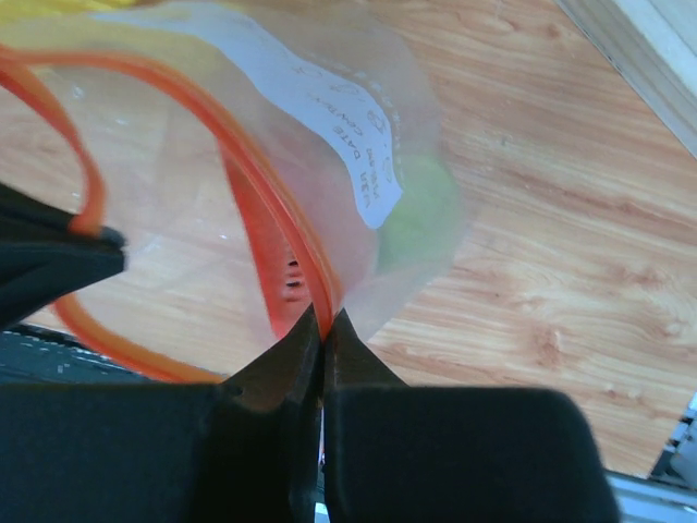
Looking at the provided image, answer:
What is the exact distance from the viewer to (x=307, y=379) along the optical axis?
0.274 ft

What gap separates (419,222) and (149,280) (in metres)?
0.25

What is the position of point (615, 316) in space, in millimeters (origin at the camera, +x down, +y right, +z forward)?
(54, 251, 390)

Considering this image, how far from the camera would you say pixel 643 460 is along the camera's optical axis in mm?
435

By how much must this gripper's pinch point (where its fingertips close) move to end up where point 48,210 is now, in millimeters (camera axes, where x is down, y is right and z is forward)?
(-37, -104, 7)

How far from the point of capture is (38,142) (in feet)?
1.17

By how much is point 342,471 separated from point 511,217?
36.9 cm

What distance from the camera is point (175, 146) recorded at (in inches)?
13.95

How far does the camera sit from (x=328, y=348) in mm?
104

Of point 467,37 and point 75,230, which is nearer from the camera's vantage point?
point 75,230

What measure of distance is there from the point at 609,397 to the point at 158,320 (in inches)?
17.54

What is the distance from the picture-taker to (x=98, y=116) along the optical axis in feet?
1.14

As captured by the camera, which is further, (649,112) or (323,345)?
(649,112)

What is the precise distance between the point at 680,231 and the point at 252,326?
392 millimetres

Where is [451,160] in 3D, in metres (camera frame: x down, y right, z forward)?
(-0.082, 0.089, 0.353)

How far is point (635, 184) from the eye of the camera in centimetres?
35.6

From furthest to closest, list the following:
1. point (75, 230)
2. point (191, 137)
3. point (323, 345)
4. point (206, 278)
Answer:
1. point (206, 278)
2. point (191, 137)
3. point (75, 230)
4. point (323, 345)

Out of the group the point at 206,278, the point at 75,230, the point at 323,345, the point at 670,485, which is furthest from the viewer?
the point at 670,485

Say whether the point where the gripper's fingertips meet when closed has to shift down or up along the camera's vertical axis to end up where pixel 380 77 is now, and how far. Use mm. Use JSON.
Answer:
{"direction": "up", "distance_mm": 163}

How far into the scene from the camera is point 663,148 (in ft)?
1.14

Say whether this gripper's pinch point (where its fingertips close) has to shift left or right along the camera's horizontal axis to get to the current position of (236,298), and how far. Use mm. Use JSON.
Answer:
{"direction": "left", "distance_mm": 94}

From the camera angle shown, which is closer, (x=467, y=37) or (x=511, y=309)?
(x=467, y=37)

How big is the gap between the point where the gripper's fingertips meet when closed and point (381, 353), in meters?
0.27

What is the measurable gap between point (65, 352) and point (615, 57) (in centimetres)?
54.7

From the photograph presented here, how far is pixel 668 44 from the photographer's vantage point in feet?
0.91

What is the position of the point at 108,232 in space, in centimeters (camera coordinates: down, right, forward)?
(-1.1, -10.2, 18.1)

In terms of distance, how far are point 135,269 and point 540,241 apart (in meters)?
0.36
